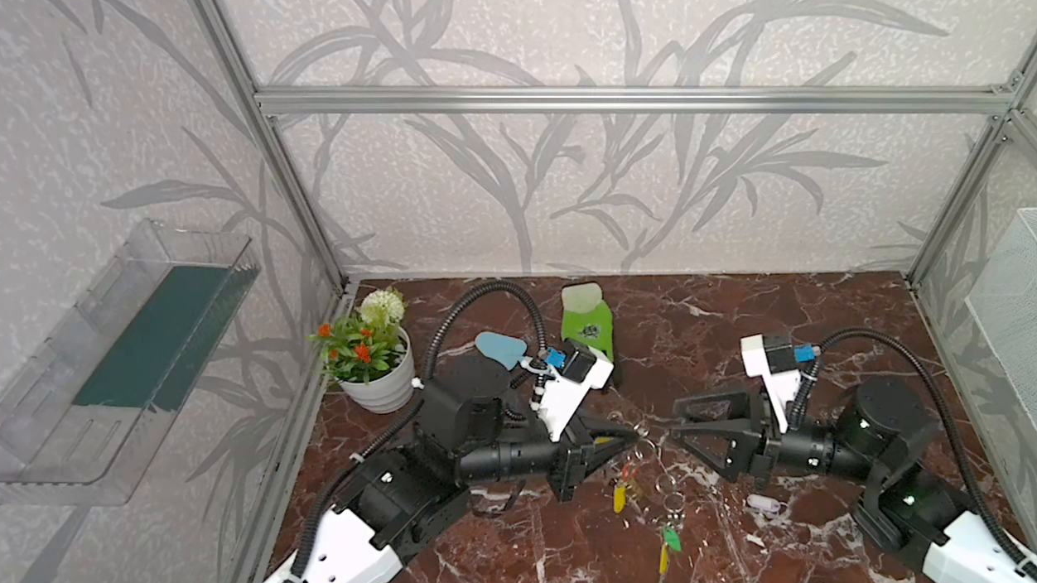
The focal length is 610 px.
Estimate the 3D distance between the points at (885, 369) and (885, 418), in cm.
62.9
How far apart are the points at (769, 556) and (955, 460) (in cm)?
39.1
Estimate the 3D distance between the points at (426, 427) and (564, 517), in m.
0.45
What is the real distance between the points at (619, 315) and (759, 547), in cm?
48.9
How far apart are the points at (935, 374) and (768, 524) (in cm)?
44.1
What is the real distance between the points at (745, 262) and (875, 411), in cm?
76.5
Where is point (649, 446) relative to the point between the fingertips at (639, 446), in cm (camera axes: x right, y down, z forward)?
1.1, 0.2, 0.9
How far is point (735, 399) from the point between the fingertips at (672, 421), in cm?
7.0
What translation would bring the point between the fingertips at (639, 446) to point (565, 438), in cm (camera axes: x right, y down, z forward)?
-7.4, -2.0, -6.5
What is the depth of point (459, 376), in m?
0.52
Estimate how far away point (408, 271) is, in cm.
126.2
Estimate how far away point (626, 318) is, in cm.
116.7
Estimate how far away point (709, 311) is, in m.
1.18
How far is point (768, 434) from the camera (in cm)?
58.0
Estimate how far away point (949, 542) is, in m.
0.52
